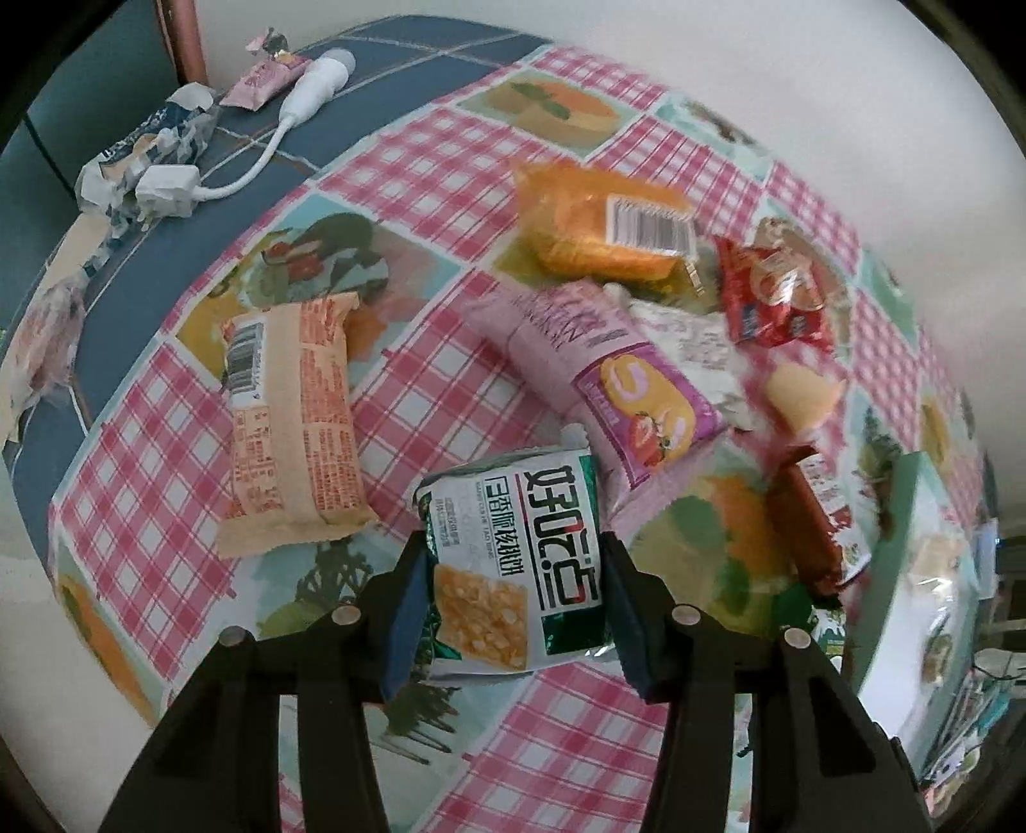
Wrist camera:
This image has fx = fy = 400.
Question: which way must the glossy red sweet wrapper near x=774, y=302 travel sideways to end up centred in the photo?
Answer: Left

Question: Would a 7.4 cm gap between the fingers be too small for the white-and-green cracker packet?
Answer: No

Question: Is the pale beige pack to the left or right of the glossy red sweet wrapper in the image?
Answer: Left

Question: From the glossy red sweet wrapper, which vertical direction in the image leads to the pale beige pack? Say up or down.
Answer: Down

Question: As the image shows it, is the white-and-green cracker packet left or right of the glossy red sweet wrapper?
Answer: Left

Question: Which way does the white-and-green cracker packet need to move relative to the camera to reach the glossy red sweet wrapper, farther or closer?
Answer: Farther

Question: To bring the white-and-green cracker packet over to the glossy red sweet wrapper, does the robot need to move it down or up in the image?
Answer: Up

